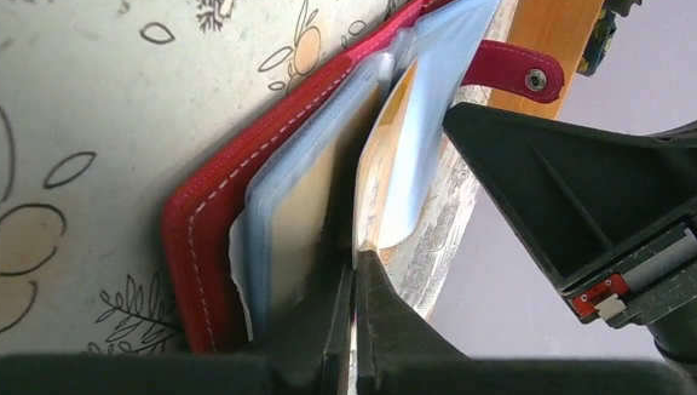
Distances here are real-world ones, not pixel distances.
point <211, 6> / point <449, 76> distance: 0.13 m
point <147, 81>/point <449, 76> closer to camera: point <147, 81>
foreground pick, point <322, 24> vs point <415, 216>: point <322, 24>
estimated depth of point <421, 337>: 0.08 m
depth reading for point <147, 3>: 0.06 m
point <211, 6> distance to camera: 0.07 m
